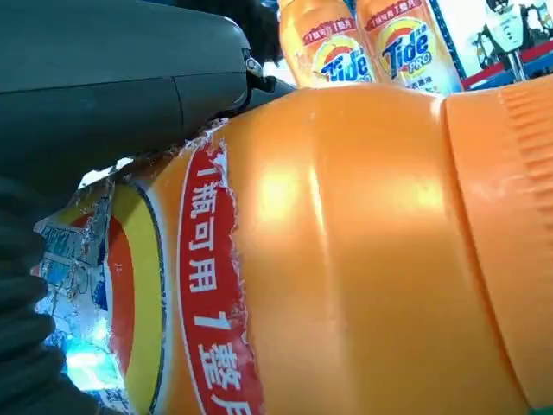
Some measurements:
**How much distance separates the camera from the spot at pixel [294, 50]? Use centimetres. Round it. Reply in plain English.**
It's roughly 38 cm from the lens.

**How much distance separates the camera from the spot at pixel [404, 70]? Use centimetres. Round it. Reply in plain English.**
It's roughly 41 cm from the lens.

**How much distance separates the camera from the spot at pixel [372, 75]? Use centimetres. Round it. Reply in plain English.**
It's roughly 39 cm from the lens.

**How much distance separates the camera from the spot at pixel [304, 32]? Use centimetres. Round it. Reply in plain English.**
It's roughly 37 cm from the lens.

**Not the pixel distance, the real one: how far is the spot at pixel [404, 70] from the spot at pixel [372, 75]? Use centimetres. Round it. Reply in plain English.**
roughly 5 cm

